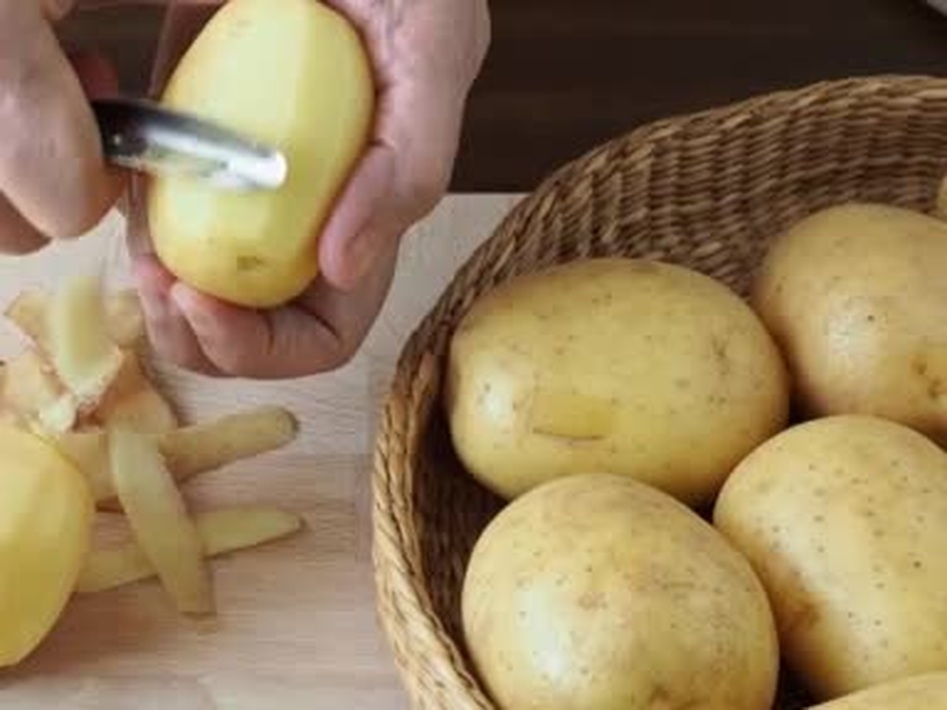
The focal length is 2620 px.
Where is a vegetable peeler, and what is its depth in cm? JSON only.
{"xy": [186, 146], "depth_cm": 73.1}
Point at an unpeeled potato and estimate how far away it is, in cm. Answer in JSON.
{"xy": [612, 378], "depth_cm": 78.6}
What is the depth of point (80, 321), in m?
0.875
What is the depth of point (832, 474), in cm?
75.5
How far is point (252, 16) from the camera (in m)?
0.748
